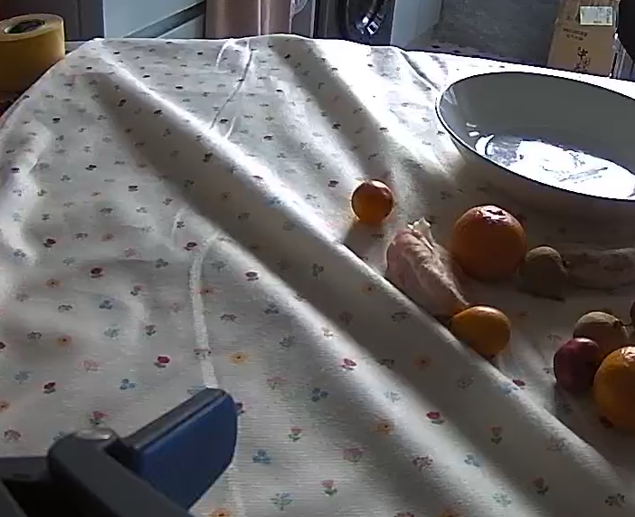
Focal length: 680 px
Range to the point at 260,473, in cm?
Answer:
26.2 cm
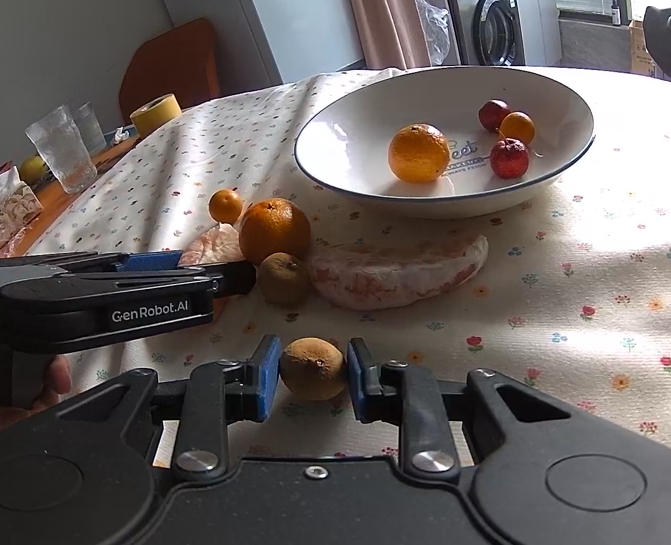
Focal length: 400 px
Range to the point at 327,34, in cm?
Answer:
101.5 cm
